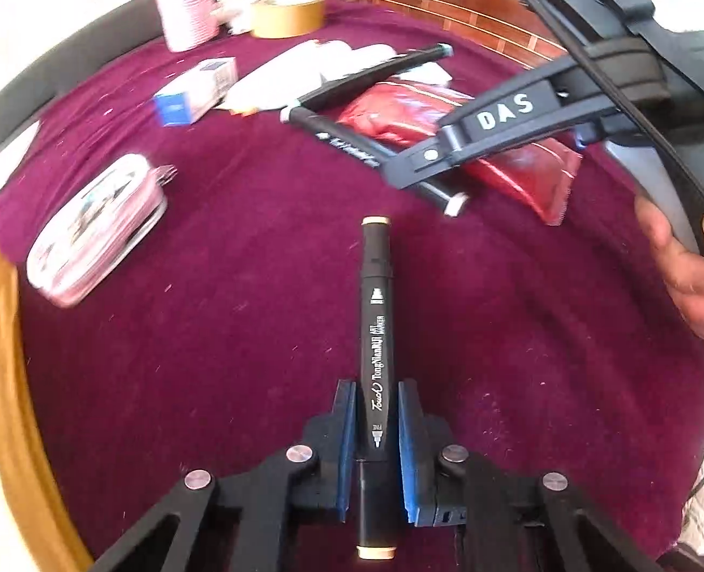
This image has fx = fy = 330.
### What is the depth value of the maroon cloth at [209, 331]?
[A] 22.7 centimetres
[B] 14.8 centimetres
[B] 14.8 centimetres

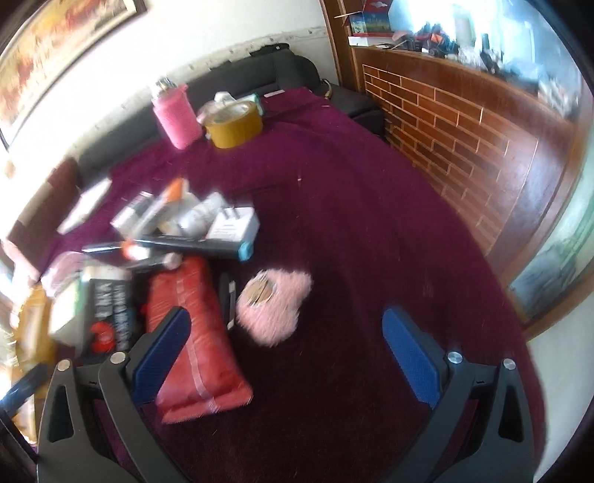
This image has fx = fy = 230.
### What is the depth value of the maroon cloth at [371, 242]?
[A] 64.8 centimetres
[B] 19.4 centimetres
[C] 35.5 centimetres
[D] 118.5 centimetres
[B] 19.4 centimetres

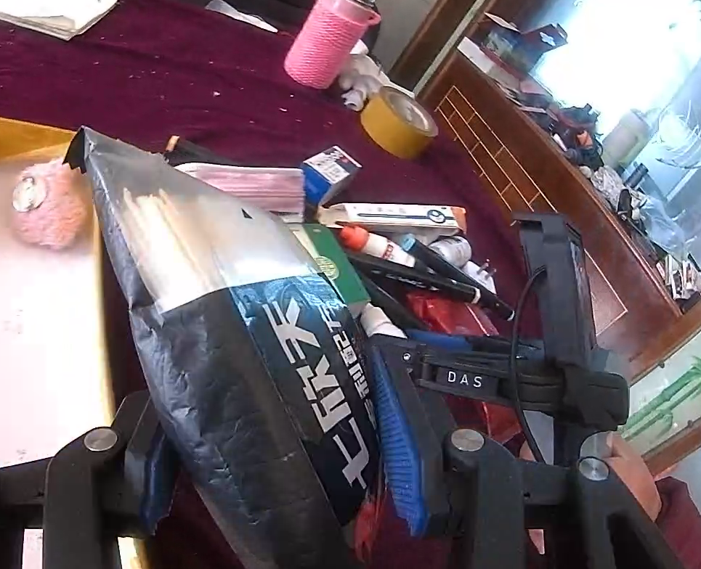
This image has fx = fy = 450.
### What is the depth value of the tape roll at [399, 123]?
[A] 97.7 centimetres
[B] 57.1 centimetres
[B] 57.1 centimetres

